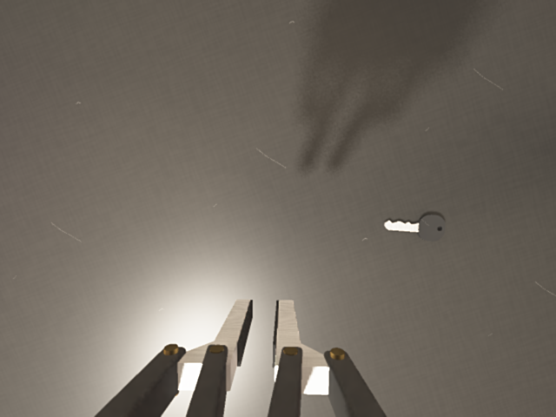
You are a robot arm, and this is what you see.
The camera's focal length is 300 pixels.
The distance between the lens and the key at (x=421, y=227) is 24 cm.
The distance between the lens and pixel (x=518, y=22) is 23 cm.
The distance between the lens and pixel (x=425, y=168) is 24 cm.
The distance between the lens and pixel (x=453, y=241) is 24 cm.
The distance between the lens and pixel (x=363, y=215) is 24 cm.
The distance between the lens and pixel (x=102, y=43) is 23 cm.
